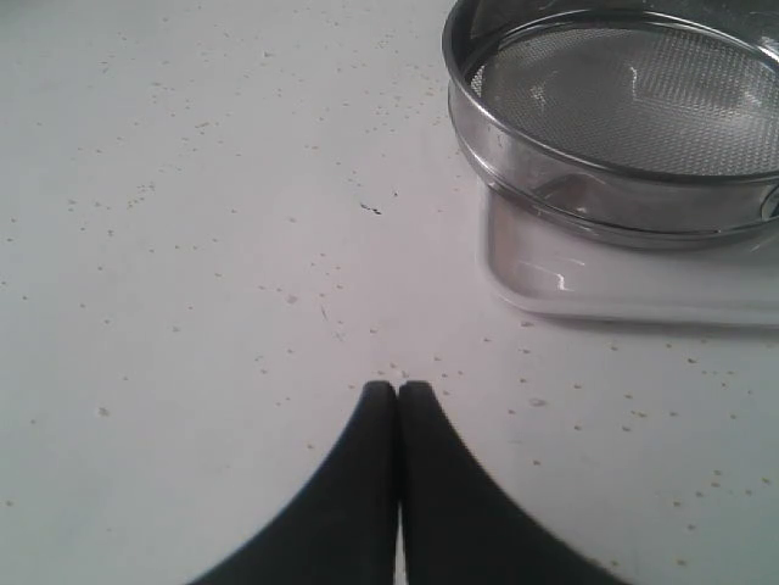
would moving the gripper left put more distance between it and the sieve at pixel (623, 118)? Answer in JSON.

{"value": true}

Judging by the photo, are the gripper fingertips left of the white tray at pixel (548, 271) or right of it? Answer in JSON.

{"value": "left"}

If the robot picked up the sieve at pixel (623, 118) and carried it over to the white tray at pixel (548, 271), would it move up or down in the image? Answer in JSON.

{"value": "down"}

